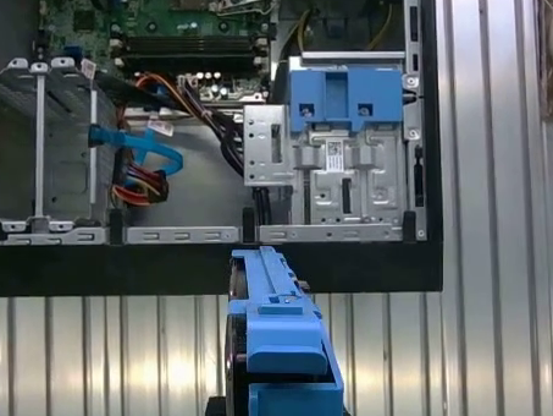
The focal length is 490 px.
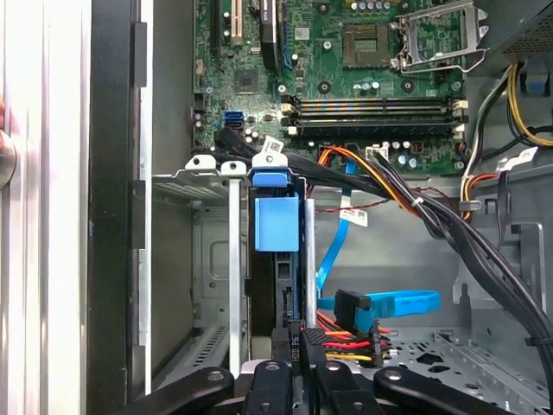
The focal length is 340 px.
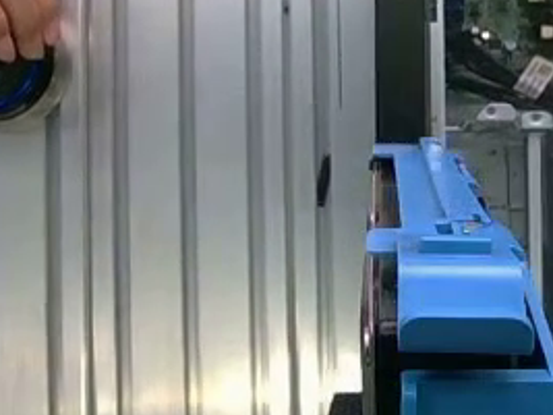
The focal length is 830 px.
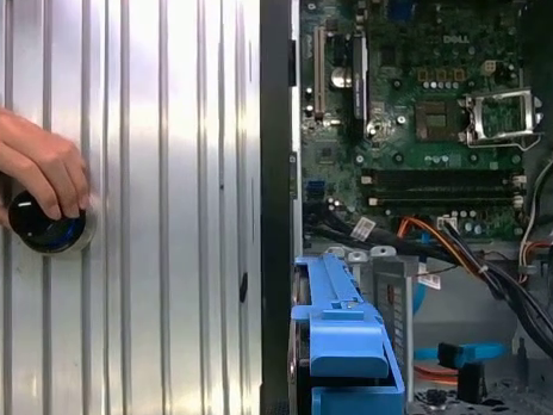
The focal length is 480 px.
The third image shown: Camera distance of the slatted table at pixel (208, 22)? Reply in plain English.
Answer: Looking through the camera, the slatted table at pixel (208, 22) is about 49.0 centimeters away.
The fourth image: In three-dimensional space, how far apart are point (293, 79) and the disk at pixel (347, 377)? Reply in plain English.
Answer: Measured in 3D, the distance from point (293, 79) to the disk at pixel (347, 377) is 24.9 centimeters.
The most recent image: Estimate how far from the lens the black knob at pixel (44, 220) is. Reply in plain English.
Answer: The range from the camera to the black knob at pixel (44, 220) is 44.4 centimeters.
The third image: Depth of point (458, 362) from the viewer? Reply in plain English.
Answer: Point (458, 362) is at a depth of 10.7 centimeters.
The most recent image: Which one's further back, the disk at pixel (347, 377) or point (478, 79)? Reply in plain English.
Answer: Of the disk at pixel (347, 377) and point (478, 79), the more remote from the camera is point (478, 79).
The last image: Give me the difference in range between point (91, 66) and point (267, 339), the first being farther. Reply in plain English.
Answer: Seen from the camera, point (91, 66) lies further off than point (267, 339) by about 21.2 centimeters.
